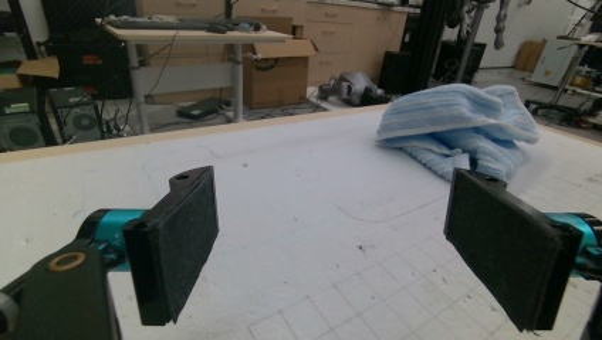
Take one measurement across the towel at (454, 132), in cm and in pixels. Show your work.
Real size ~ 20.9 cm
Edge pixels: (376, 132), (537, 132)
Size in the image = 537 - 376 = 161 px
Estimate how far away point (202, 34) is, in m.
1.384
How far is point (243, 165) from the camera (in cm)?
32.3
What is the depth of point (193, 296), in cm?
17.8
